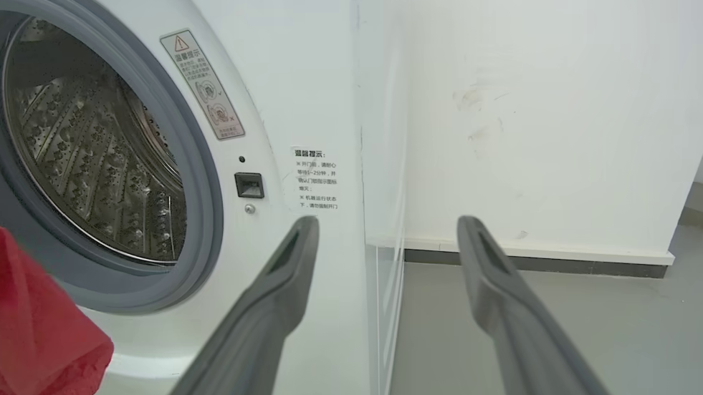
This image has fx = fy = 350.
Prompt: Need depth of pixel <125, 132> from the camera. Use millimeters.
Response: Roughly 661 mm.

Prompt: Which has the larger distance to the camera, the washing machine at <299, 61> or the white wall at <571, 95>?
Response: The white wall.

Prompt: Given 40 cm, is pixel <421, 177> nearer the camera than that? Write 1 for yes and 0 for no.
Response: 0

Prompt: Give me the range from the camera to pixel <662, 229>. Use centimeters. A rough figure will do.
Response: Its depth is about 80 cm.

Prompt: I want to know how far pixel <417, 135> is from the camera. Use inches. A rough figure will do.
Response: 33 in.

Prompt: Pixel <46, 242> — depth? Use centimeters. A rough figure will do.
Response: Around 46 cm.

